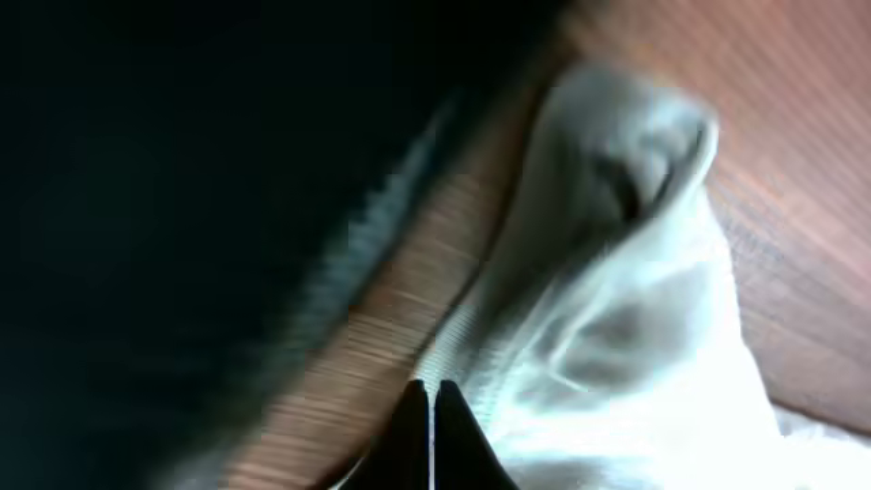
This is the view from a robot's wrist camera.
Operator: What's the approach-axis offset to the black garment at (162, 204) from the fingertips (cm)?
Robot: 0.8 cm
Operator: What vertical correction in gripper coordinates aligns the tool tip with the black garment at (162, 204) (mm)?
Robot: up: 42 mm
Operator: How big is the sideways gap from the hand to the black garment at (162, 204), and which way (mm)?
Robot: left: 51 mm
